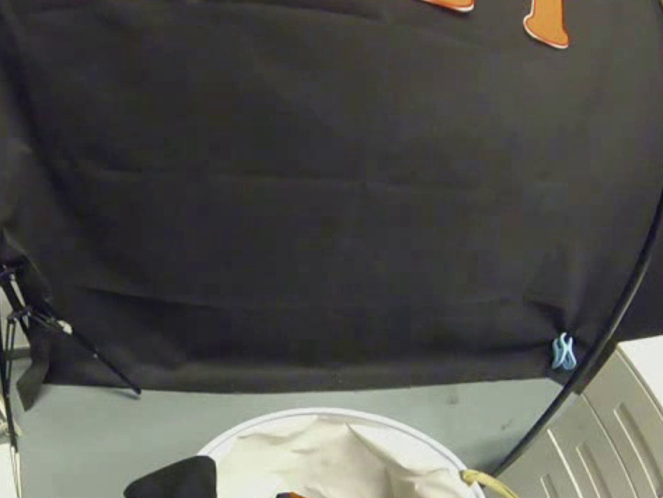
[request] Depth reading at the surface at [461, 181]?
[reply] Estimated at 921 mm.
[request] Measure how far the surface at [30, 105] and the surface at [320, 63] are from each other.
[reply] Roughly 539 mm.
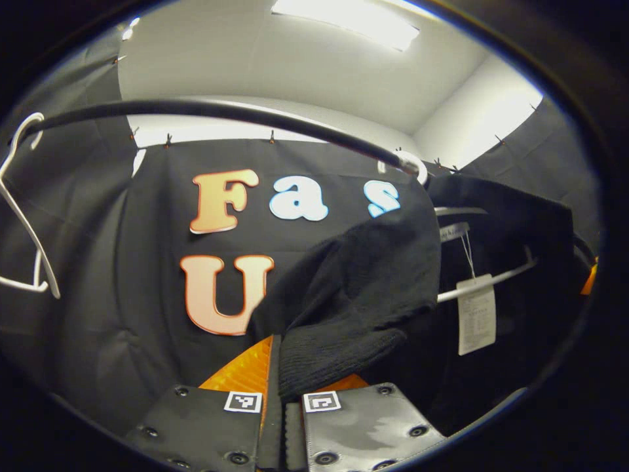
[request] Depth reading at the surface at [188, 157]?
[reply] Estimated at 832 mm.
[request] Measure how far the surface at [188, 157] and the surface at [171, 286] are from each other.
[reply] Roughly 705 mm.
